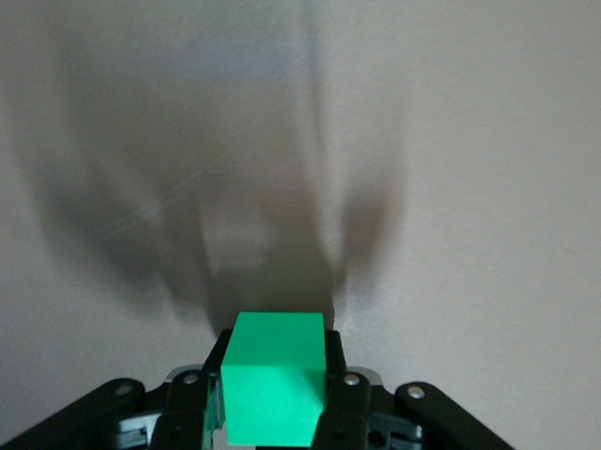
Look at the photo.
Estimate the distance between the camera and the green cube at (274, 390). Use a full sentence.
The green cube at (274, 390) has a depth from the camera of 0.114 m.
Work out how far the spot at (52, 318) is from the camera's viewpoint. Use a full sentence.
The depth at the spot at (52, 318) is 0.156 m.
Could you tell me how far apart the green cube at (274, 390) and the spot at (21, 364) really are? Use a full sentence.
The distance from the green cube at (274, 390) to the spot at (21, 364) is 0.130 m.
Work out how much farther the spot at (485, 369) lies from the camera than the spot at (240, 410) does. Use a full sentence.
The depth of the spot at (485, 369) exceeds that of the spot at (240, 410) by 0.057 m.
